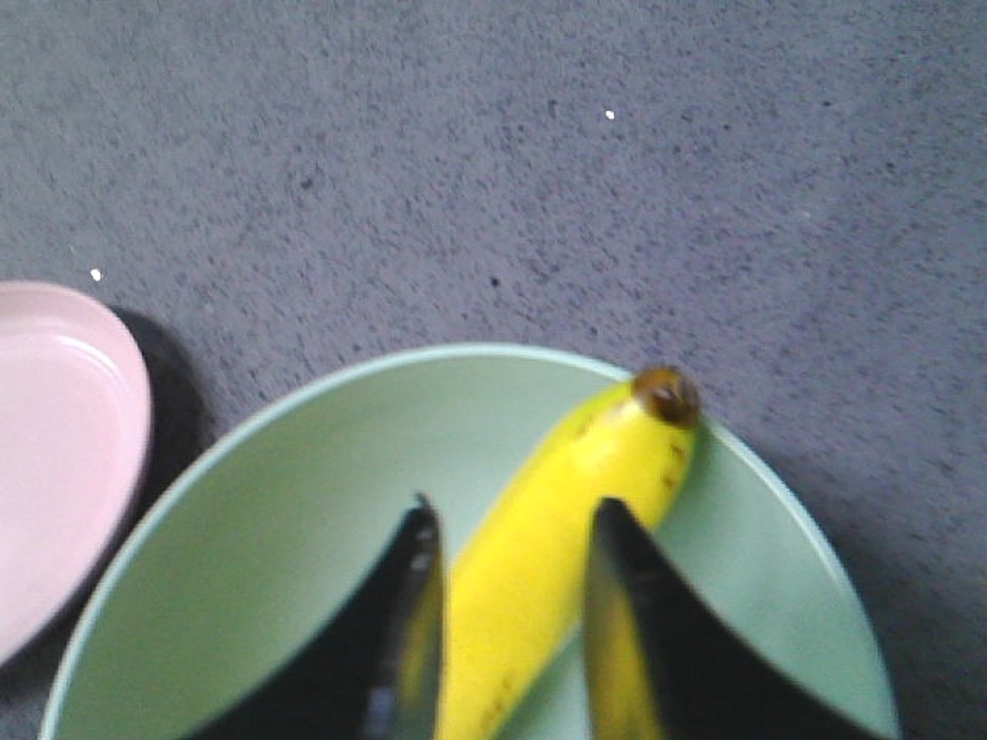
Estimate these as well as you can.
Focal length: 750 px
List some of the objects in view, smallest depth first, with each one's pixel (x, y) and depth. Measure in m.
- yellow banana: [515, 585]; 0.205 m
- light green bowl: [261, 540]; 0.239 m
- pink plate: [76, 396]; 0.346 m

